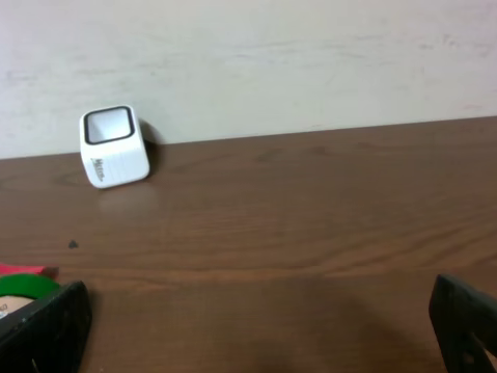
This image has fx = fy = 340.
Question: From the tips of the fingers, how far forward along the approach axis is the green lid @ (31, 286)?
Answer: About 4.9 in.

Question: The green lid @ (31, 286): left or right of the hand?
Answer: Left for the green lid @ (31, 286).

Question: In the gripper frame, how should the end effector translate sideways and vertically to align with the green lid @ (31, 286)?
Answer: It's 6.7 in left and 4.0 in down.

